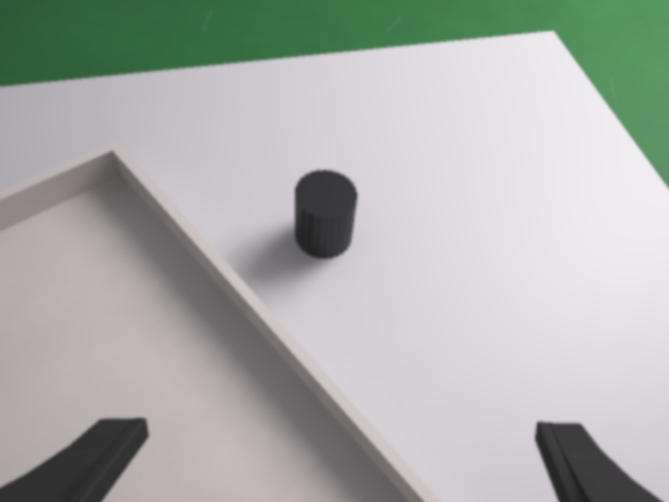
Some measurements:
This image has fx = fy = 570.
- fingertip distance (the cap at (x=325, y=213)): 13cm
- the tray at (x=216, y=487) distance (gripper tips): 10cm
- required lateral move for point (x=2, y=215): left
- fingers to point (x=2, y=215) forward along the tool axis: 12cm
